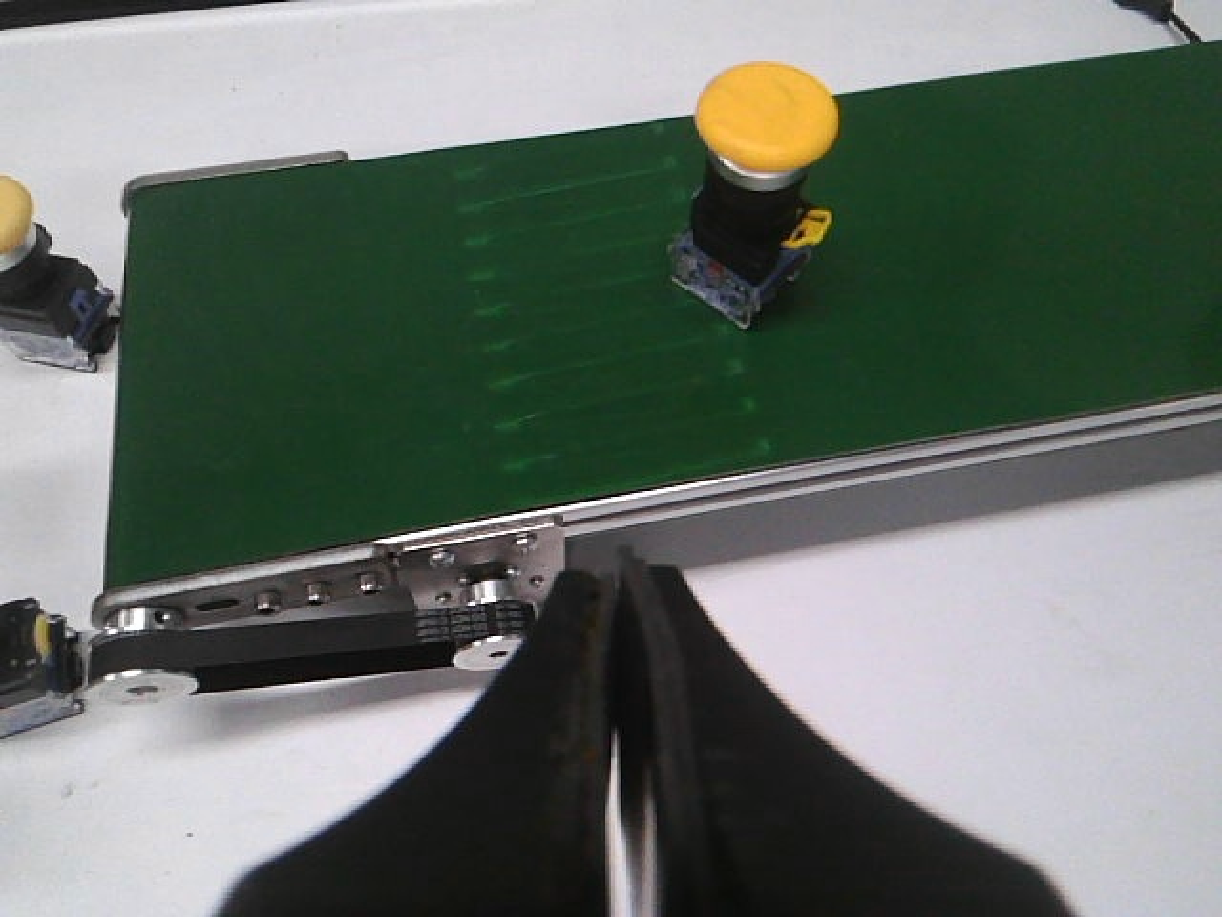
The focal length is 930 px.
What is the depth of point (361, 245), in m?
0.321
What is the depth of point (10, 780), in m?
0.299
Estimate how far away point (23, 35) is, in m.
0.473
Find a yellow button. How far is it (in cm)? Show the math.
Position in the image: (766, 115)
Opposite edges: (695, 117), (837, 117)
Apparent size = 837 − 695 = 142 px
Actual size ≈ 3.7 cm
Distance from the camera = focal length × actual size ÷ apparent size = 930 × 3.7 ÷ 142 = 24.2 cm
